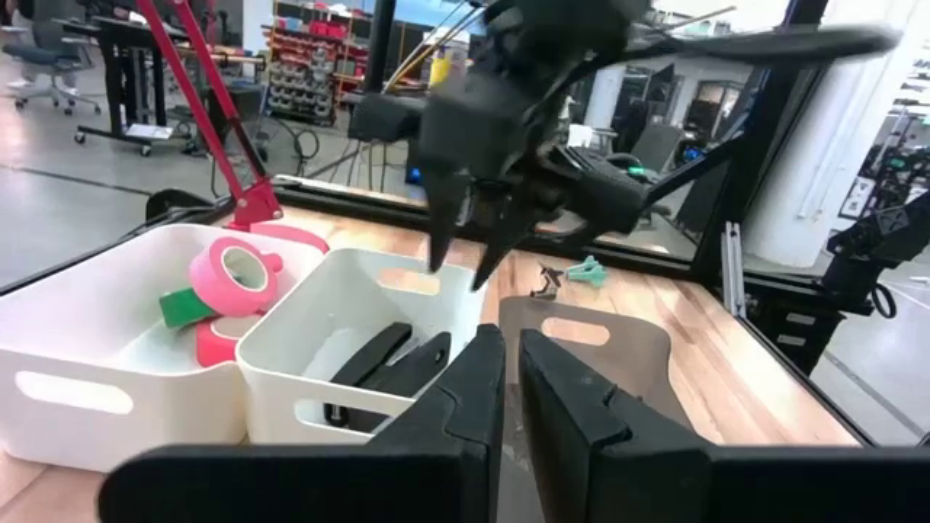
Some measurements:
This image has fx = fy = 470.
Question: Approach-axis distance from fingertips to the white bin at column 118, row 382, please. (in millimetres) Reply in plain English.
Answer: Projected onto the approach axis, the distance from the fingertips to the white bin at column 118, row 382 comes to 104 millimetres.

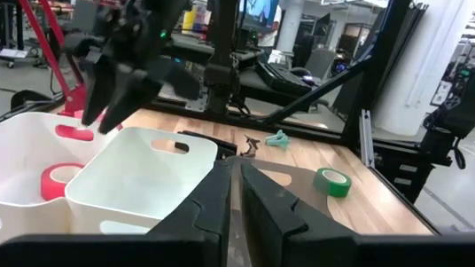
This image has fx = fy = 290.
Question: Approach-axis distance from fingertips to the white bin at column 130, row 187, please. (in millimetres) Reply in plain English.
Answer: Projected onto the approach axis, the distance from the fingertips to the white bin at column 130, row 187 comes to 265 millimetres.

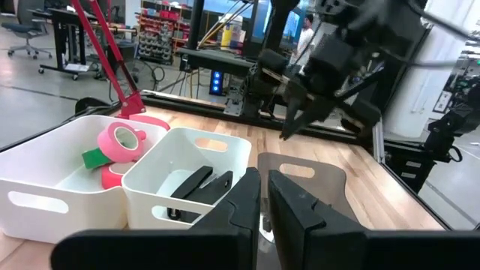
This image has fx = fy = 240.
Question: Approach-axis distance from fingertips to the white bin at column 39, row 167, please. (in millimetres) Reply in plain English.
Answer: Projected onto the approach axis, the distance from the fingertips to the white bin at column 39, row 167 comes to 181 millimetres.

